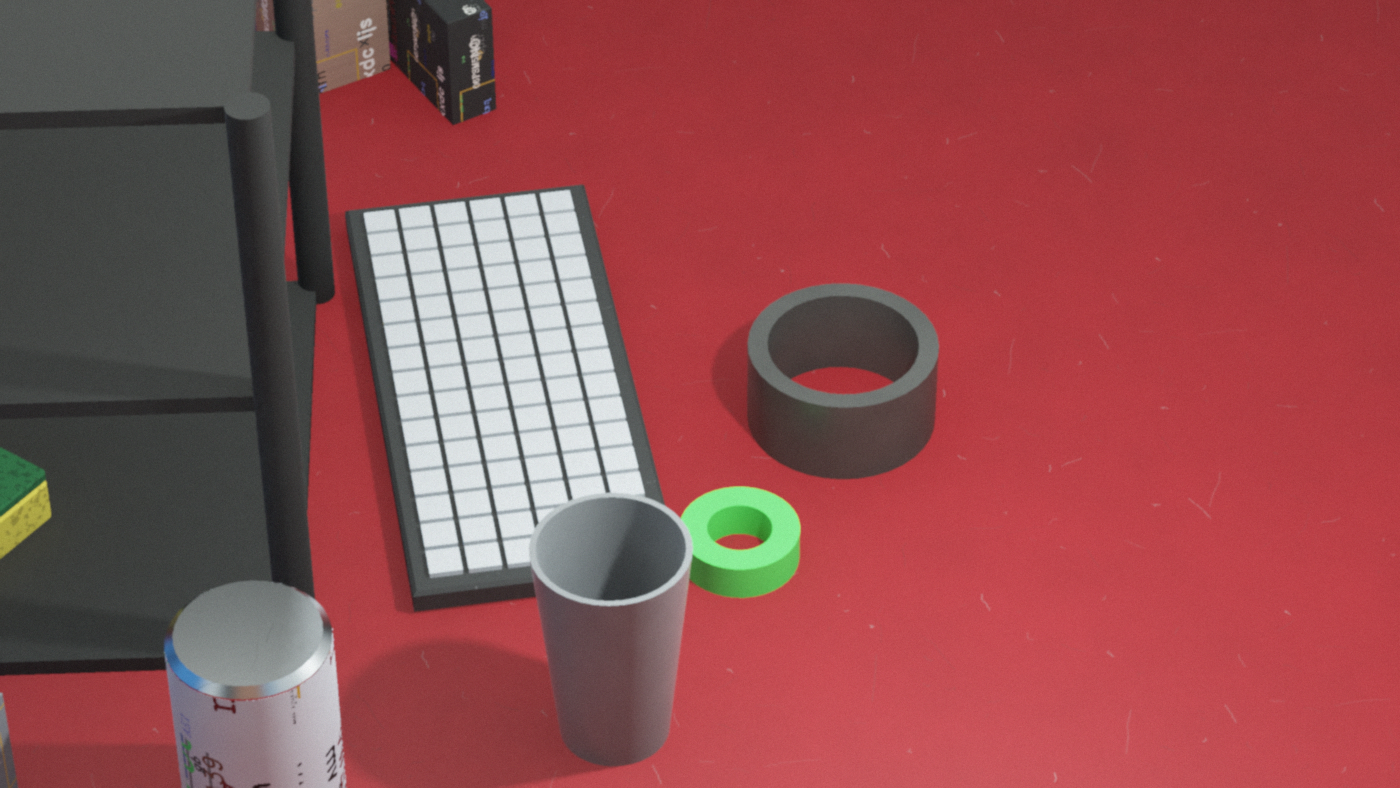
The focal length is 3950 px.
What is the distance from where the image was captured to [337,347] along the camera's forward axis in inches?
80.67

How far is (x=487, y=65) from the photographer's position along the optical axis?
217.9cm

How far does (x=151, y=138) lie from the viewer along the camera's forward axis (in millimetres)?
1903

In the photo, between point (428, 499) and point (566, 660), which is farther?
point (428, 499)

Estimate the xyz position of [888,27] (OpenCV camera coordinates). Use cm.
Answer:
(10.8, -21.0, 226.0)

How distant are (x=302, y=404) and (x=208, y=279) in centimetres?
19.0

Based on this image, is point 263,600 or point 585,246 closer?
point 263,600

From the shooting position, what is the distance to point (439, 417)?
1.986m

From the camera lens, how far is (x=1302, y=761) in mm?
1827

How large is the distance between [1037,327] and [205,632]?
20.85 inches

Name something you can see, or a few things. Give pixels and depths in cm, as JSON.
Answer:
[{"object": "box", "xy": [446, 53], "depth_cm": 216.1}, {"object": "cup", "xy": [612, 620], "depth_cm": 174.8}]

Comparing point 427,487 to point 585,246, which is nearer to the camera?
point 427,487

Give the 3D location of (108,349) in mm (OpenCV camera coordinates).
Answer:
(-268, -20, 1786)

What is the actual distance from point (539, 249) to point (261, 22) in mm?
231

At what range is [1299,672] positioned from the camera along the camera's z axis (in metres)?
1.870

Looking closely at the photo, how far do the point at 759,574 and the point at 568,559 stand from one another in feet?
0.429

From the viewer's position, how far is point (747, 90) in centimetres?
221.6

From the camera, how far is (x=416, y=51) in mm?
2197
